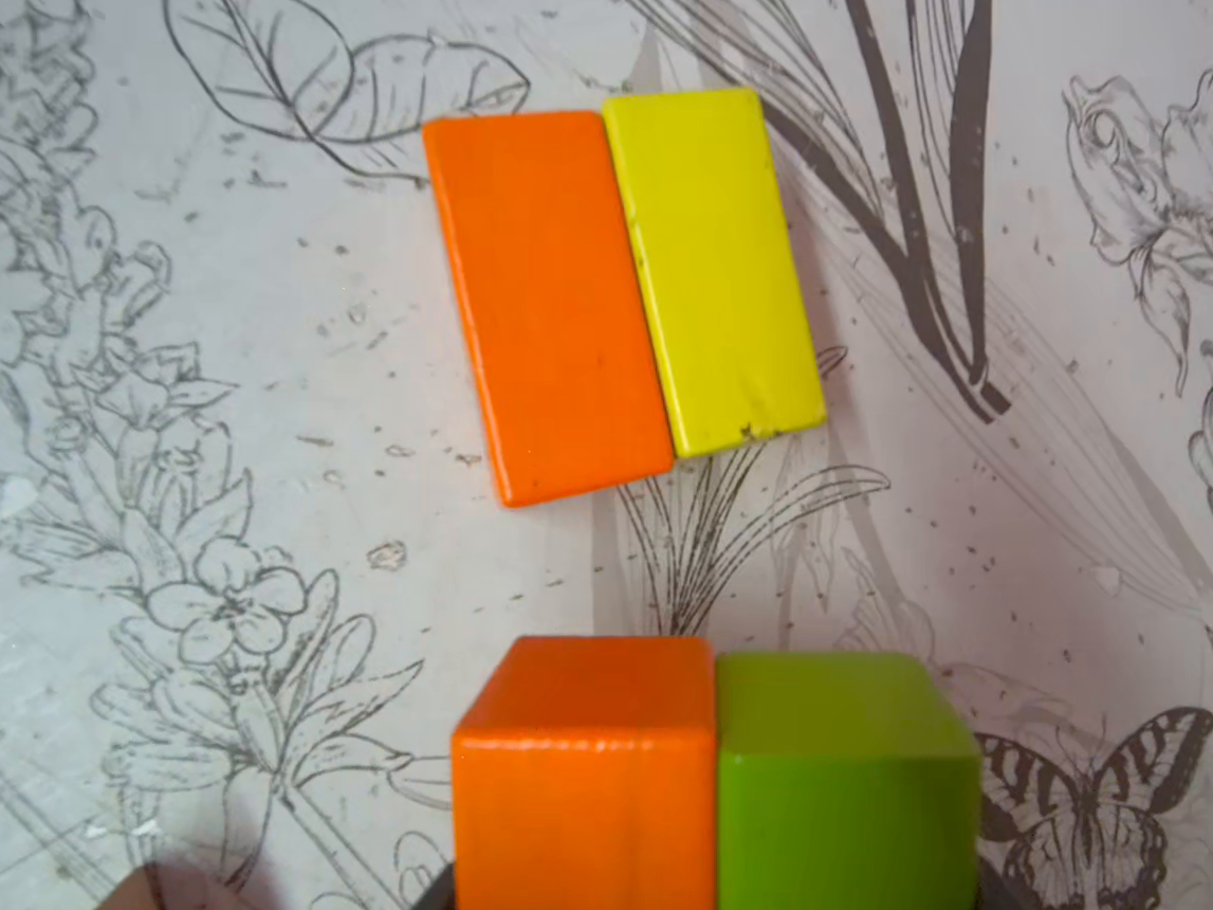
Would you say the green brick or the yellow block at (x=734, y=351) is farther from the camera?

yellow block

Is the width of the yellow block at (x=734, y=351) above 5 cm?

no

